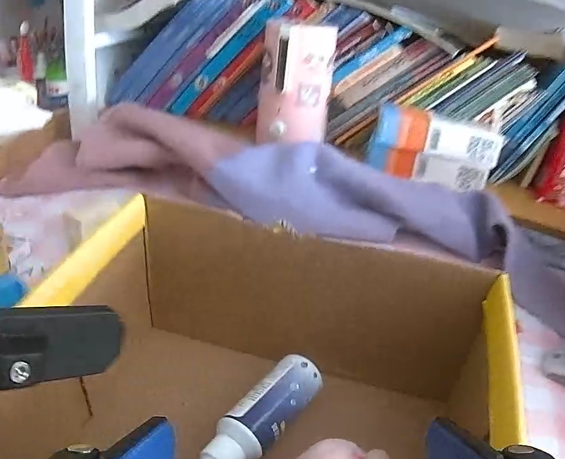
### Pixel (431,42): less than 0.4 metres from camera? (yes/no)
no

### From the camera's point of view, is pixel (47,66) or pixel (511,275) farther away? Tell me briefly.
It would be pixel (47,66).

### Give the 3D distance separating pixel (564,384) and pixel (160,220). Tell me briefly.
It comes to 0.345 metres.

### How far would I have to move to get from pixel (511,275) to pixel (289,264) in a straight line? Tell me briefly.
roughly 0.269 metres

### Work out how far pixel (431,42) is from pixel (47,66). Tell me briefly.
Looks like 0.626 metres.

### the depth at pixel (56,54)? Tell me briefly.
The depth is 0.807 metres.

